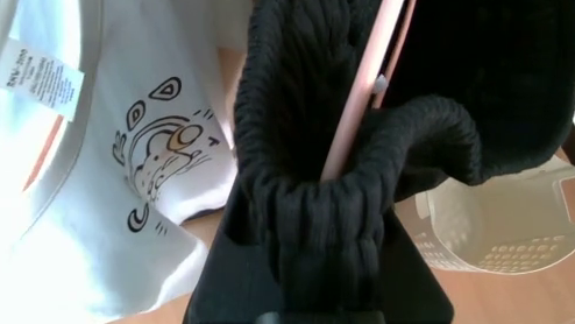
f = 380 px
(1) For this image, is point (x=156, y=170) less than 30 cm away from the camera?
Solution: no
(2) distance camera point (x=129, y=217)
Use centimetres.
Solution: Approximately 32.6 cm.
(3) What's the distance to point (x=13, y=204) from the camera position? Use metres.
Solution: Looks like 0.186 m.
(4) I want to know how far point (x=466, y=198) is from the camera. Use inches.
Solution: Around 48.5 in.
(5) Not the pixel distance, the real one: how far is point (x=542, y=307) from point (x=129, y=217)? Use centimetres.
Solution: I get 136.9 cm.
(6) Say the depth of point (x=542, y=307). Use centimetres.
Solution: About 123.1 cm from the camera.
